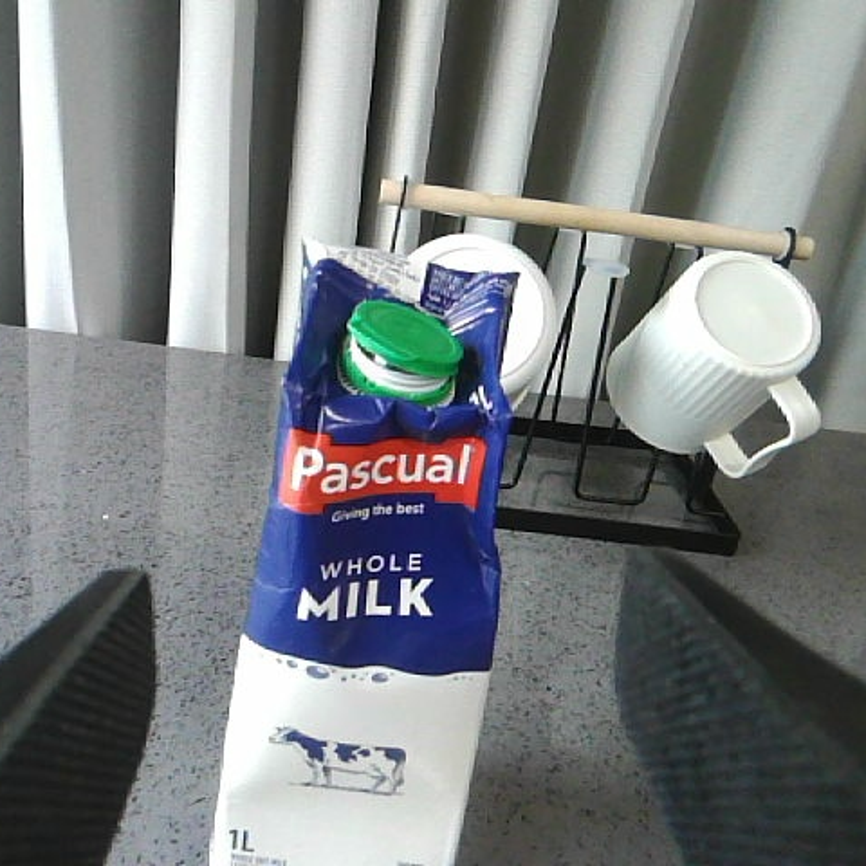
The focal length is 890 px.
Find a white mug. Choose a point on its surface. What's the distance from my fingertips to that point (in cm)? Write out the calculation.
Where the fingertips would meet: at (403, 649), depth ≈ 11.6 cm
White mug: at (720, 347), depth ≈ 43.8 cm
Forward = object depth - fingertip depth = 43.8 - 11.6 = 32.2 cm
Right of the fingertips ≈ 15.5 cm
Down from the fingertips ≈ -5.7 cm
Distance = sqrt(forward^2 + right^2 + down^2) = sqrt(32.2^2 + 15.5^2 + (-5.7)^2) = 36.2 cm
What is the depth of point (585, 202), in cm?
64.4
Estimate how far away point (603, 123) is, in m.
0.617
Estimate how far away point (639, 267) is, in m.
0.628
